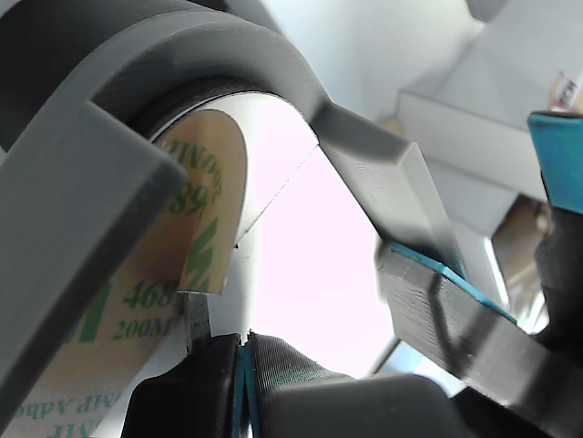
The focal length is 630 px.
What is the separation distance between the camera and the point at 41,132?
3.26 inches

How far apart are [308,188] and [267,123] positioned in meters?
0.022

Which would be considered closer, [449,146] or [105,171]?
[105,171]

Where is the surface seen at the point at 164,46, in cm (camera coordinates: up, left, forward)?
(2.8, 2.1, 8.8)

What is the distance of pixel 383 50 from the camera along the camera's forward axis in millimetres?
282

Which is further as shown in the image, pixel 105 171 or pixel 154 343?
pixel 154 343

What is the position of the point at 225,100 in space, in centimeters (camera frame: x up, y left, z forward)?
(2.0, 1.2, 9.3)

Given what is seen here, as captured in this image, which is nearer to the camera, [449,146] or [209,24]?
[209,24]

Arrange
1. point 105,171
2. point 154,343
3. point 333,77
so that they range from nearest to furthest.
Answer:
point 105,171 < point 154,343 < point 333,77

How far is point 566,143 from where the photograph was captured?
0.153 m

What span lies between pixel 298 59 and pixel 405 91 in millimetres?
206

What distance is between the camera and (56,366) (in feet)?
0.303

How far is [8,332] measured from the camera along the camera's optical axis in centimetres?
7.1

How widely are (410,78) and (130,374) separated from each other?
0.793 ft

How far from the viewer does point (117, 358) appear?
0.103 meters

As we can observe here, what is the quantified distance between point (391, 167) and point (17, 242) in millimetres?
67

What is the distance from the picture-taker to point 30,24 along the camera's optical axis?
108 mm

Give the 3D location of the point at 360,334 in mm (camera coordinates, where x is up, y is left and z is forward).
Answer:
(-28, -16, 173)

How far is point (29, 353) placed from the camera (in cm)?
7.0

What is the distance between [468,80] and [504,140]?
0.199 feet

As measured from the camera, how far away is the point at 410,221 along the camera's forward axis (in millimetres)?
137

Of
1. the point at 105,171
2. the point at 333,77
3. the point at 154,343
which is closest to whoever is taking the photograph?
the point at 105,171

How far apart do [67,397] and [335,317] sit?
3.02 inches
